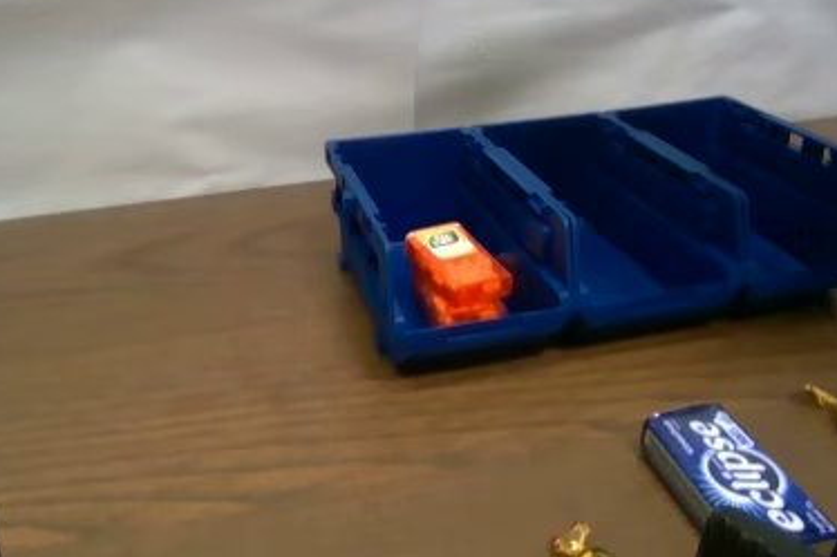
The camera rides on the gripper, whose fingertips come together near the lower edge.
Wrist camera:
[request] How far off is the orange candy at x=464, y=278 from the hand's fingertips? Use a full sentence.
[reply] The straight-line distance between the gripper tips and the orange candy at x=464, y=278 is 12.3 in.
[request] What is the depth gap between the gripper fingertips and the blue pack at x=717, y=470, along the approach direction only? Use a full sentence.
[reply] The fingertips would draw even with the blue pack at x=717, y=470 after a forward move of 6.7 in.
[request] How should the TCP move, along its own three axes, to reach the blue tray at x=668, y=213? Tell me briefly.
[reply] Go 7.2 in right, 3.4 in down and 14.0 in forward.
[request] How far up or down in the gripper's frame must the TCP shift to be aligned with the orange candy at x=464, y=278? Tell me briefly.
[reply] It's 4.0 in down.
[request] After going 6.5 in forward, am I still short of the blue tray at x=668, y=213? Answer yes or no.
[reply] yes
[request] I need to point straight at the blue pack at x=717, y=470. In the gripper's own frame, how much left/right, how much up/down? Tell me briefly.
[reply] It's 5.8 in right and 5.0 in down.
